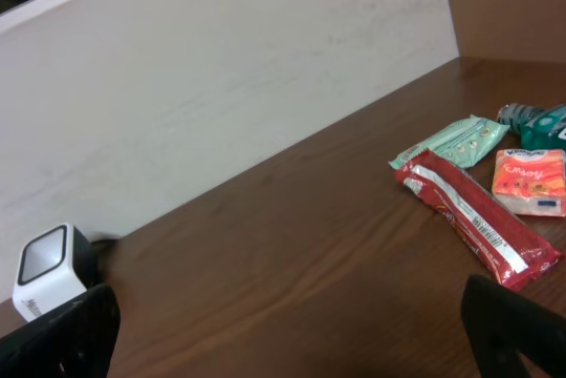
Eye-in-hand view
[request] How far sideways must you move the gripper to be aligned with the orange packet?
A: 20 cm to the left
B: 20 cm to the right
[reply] B
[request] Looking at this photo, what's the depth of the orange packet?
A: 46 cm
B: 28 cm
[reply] B
